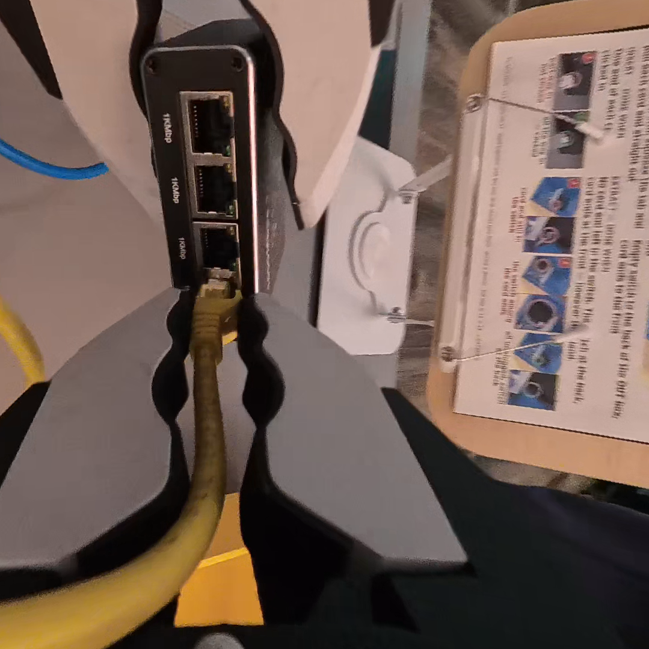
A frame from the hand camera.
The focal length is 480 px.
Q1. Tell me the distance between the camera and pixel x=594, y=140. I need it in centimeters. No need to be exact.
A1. 39

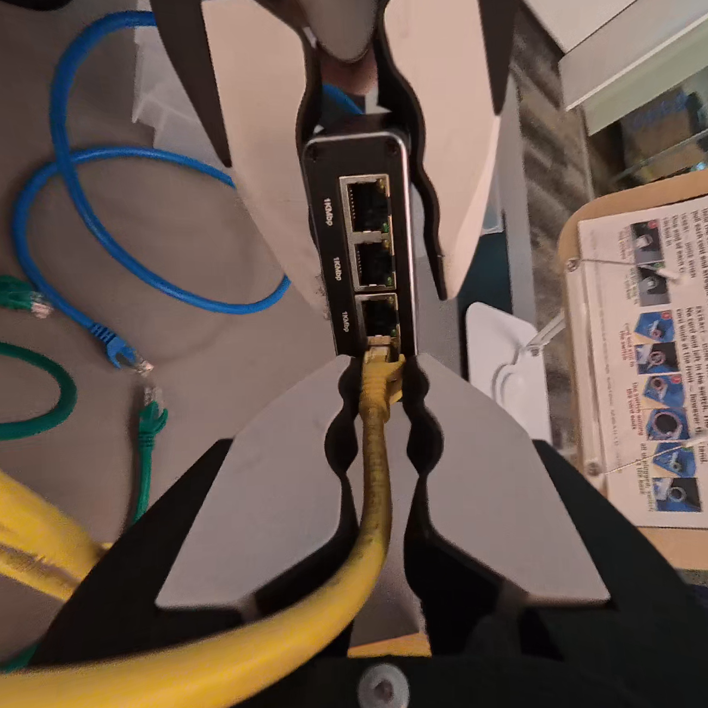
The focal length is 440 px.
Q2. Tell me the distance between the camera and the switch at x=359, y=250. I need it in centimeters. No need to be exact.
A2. 13

